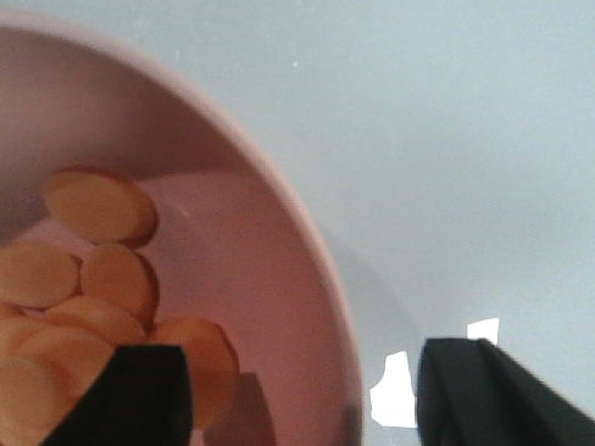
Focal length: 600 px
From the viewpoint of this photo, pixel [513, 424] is 8.8 centimetres away.
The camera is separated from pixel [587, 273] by 16.8 centimetres.
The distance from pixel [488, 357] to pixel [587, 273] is 8.1 centimetres.
